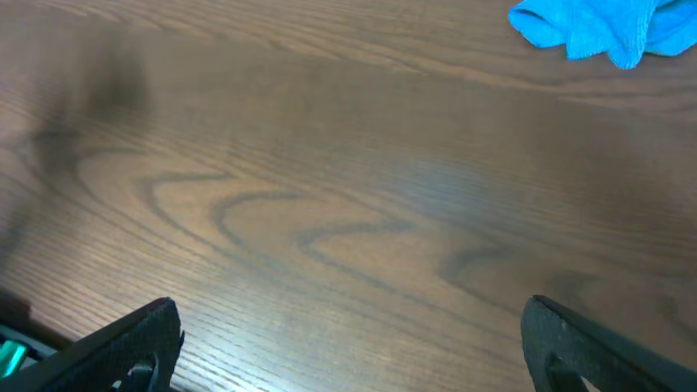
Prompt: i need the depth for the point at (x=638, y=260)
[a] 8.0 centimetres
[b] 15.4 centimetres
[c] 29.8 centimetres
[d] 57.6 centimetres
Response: c

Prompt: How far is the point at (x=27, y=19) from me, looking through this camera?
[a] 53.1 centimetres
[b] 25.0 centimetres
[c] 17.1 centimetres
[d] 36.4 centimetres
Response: a

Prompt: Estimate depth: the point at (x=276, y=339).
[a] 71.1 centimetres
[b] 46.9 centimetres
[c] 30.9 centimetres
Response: c

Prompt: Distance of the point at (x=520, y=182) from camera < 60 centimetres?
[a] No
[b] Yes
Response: b

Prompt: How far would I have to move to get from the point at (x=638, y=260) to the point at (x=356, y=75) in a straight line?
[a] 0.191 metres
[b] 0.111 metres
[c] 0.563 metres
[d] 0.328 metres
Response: d

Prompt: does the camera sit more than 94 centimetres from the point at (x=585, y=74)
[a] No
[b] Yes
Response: a

